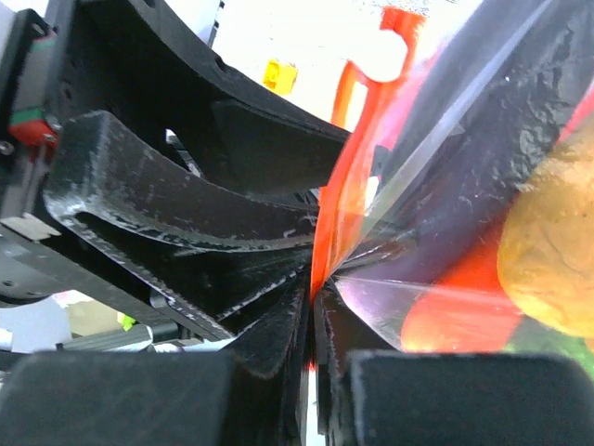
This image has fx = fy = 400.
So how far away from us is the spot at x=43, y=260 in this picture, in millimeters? approximately 98 millimeters
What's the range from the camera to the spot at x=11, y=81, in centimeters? approximately 9.4 centimeters
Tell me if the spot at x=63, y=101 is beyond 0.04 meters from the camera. yep
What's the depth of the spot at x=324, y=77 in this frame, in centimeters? approximately 41.9 centimeters
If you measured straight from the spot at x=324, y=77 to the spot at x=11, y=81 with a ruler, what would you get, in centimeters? approximately 35.9 centimeters
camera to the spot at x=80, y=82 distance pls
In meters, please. approximately 0.099 meters
